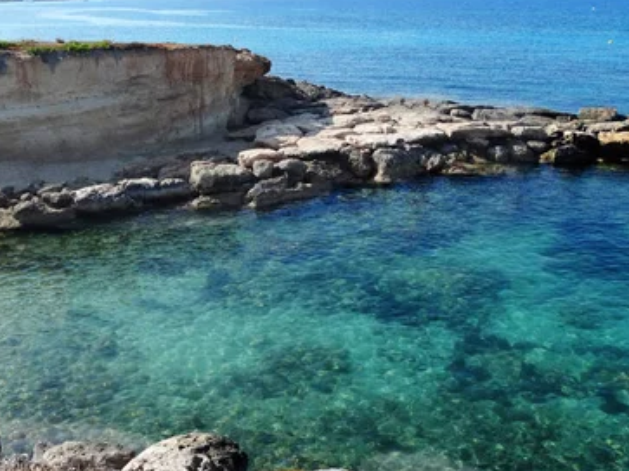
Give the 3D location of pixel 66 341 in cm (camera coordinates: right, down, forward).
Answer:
(-621, 267, 1710)

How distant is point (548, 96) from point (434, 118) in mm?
15705

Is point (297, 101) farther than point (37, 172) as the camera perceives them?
Yes

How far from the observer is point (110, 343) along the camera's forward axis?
1716cm

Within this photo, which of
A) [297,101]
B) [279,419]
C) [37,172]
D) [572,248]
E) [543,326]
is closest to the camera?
[279,419]

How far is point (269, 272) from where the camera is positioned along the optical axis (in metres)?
21.6

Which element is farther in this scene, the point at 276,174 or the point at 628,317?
the point at 276,174

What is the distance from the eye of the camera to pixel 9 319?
59.4ft

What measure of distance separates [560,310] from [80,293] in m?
13.2

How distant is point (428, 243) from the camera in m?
24.4

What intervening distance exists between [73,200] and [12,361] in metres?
10.9

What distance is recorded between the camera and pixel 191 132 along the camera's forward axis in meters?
34.6

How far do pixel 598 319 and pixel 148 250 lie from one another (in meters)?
13.7

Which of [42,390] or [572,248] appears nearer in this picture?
[42,390]

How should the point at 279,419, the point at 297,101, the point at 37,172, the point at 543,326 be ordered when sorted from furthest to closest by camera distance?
1. the point at 297,101
2. the point at 37,172
3. the point at 543,326
4. the point at 279,419

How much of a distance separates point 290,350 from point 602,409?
6.74 metres

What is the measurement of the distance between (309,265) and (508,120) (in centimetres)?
2125

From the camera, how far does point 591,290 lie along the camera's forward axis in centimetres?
2066

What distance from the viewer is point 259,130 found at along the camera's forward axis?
35402 mm

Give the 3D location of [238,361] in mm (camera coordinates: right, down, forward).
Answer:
(-1808, 2962, 16512)

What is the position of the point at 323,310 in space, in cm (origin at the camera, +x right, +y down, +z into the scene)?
(21, 203, 1910)

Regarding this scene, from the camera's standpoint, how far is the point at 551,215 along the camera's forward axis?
27542mm

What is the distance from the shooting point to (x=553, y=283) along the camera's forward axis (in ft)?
69.3
